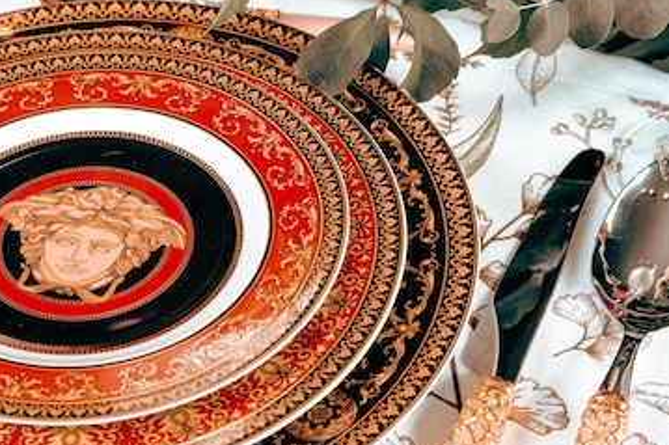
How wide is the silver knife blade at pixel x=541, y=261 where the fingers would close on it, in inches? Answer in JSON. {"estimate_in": 0.7}
